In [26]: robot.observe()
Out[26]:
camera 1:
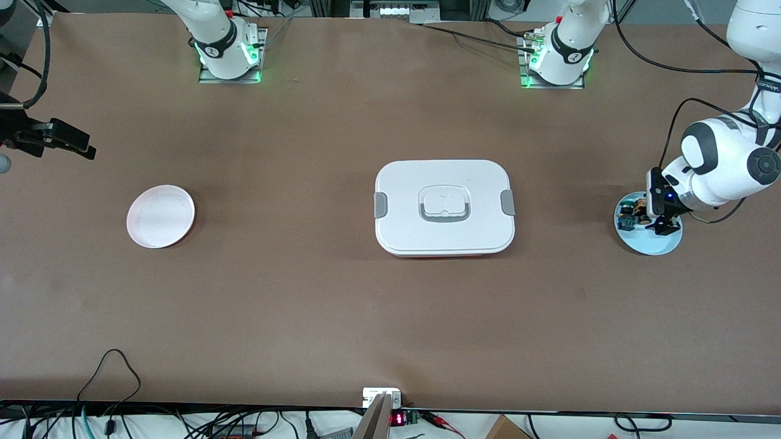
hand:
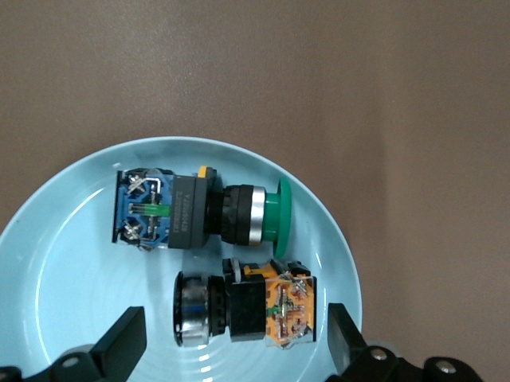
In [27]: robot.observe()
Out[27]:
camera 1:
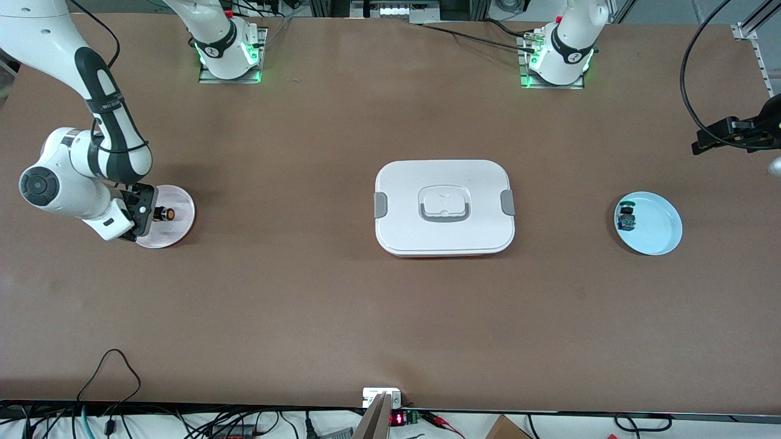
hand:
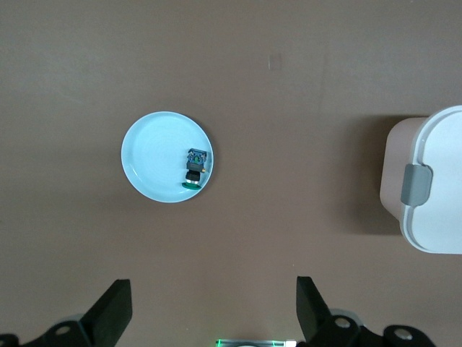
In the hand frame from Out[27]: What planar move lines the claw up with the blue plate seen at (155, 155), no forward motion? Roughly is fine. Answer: Go 6 in to the left and 3 in up.
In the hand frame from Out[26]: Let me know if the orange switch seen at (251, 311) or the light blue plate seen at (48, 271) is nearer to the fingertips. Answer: Nearer: the orange switch
